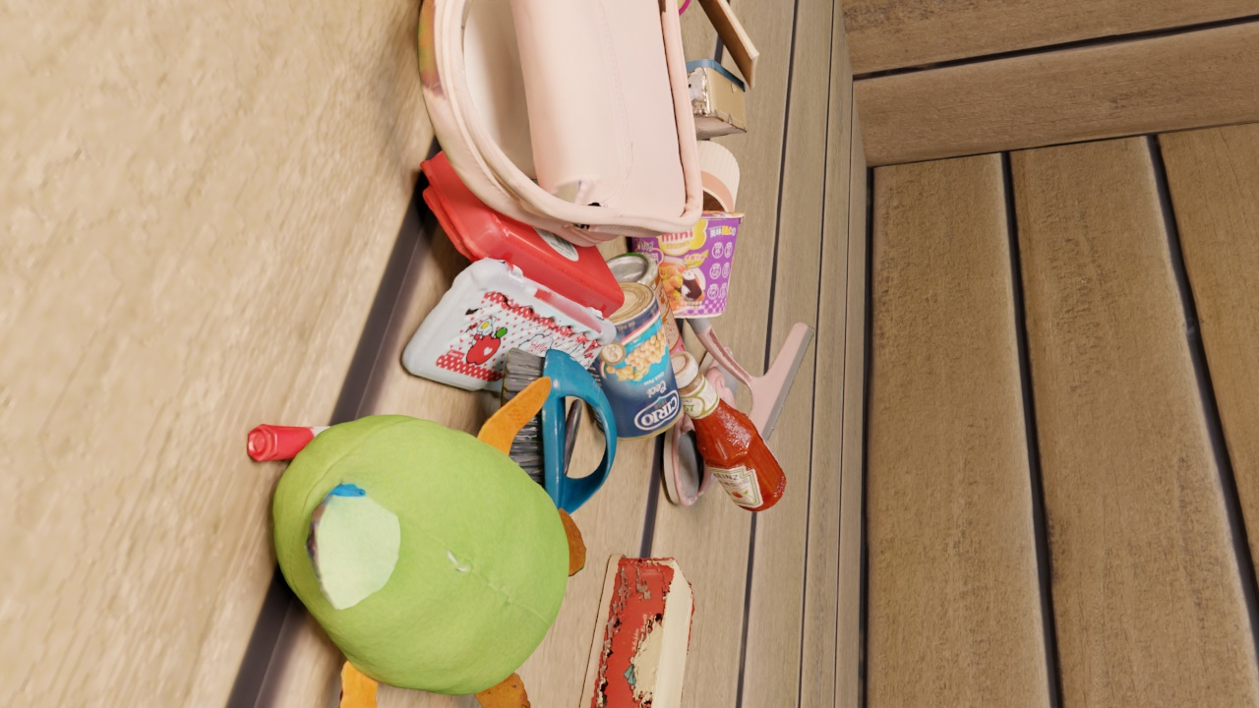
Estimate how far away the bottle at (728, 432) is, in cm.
84.8
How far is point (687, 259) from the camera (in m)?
0.811
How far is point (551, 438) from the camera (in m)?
0.547
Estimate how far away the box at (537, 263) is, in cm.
59.2
